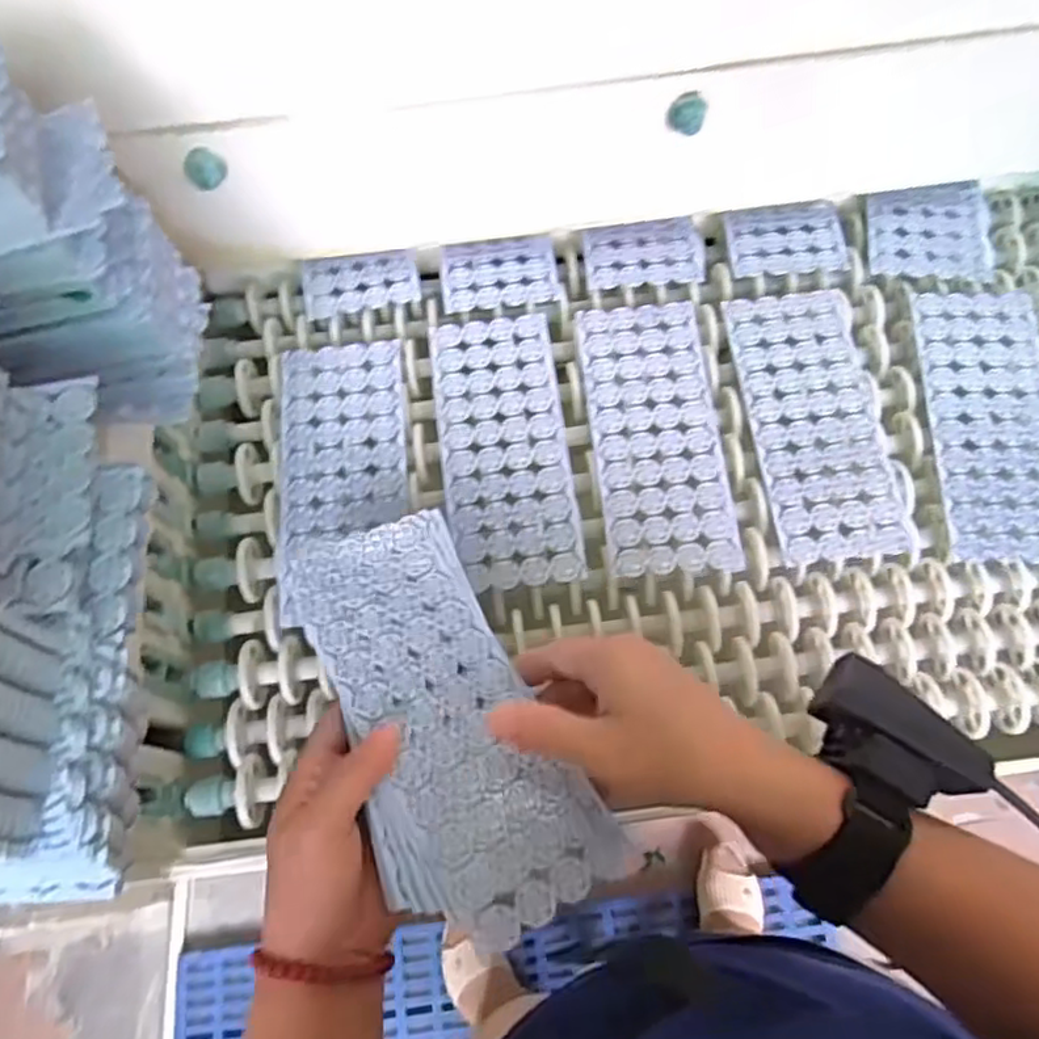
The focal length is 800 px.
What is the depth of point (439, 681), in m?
0.398
